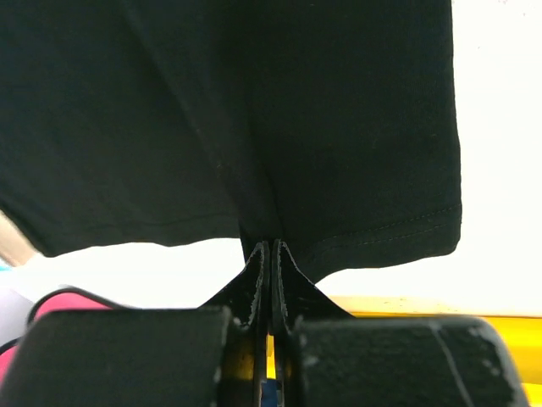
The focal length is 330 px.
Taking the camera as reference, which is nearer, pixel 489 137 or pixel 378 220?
pixel 489 137

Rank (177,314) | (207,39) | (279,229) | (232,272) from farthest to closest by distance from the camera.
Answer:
(232,272) → (279,229) → (207,39) → (177,314)

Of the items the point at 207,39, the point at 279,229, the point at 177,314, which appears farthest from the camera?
the point at 279,229

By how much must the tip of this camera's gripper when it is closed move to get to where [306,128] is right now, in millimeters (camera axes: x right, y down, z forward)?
(17, -56, 16)

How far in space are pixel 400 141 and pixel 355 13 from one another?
6.1 cm

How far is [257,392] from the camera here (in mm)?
71

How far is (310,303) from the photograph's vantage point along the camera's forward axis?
8.0 centimetres

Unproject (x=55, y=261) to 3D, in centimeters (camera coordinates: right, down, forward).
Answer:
(-23.7, 6.1, 35.4)

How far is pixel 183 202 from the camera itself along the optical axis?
224 mm

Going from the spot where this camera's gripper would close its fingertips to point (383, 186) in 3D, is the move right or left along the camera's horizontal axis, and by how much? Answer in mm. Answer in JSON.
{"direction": "right", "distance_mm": 59}

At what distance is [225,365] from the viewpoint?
38mm

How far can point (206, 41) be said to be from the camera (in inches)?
5.75

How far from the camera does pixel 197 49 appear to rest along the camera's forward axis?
149mm

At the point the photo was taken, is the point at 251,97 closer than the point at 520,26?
No

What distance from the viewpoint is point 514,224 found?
17.7 cm

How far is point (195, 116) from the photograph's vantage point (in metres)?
0.17

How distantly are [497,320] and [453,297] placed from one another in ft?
0.11

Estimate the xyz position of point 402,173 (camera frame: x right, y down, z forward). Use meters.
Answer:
(0.065, -0.016, 0.169)

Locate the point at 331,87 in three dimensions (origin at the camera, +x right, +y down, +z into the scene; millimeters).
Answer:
(25, -53, 149)

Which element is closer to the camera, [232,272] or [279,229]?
[279,229]

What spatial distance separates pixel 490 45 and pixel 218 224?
18.0 centimetres

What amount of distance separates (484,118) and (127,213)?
22.9cm

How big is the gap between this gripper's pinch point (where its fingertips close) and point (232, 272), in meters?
0.14

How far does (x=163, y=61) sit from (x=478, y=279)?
0.23 metres

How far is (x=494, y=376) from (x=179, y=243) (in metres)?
0.24

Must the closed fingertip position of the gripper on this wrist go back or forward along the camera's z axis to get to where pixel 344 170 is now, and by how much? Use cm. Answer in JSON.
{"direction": "forward", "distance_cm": 2.6}

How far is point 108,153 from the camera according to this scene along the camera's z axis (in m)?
0.21
